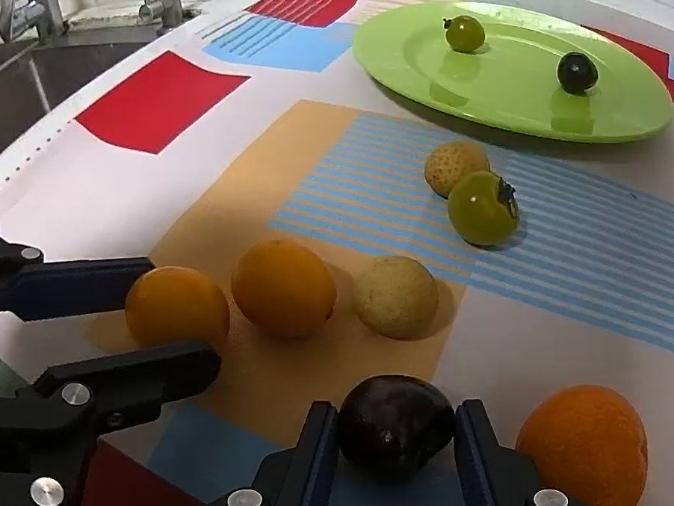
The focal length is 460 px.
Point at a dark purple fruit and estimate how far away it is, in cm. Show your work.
Pixel: (395, 421)
Edges: (351, 461), (433, 386)
Size in the image = sqrt((433 - 351)**2 + (461 - 386)**2) = 111 px
Real size ~ 2.8 cm
Distance = focal length * real size / size in the image = 460 * 2.8 / 111 = 11.6 cm
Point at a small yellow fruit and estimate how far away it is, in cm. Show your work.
Pixel: (395, 293)
Edges: (354, 298), (438, 298)
Size in the image = 438 - 354 = 84 px
Real size ~ 2.7 cm
Distance = focal length * real size / size in the image = 460 * 2.7 / 84 = 14.8 cm
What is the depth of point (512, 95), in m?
0.259
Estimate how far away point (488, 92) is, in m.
0.260
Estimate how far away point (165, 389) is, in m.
0.113
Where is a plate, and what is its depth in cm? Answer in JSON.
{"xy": [503, 84], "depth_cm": 26.7}
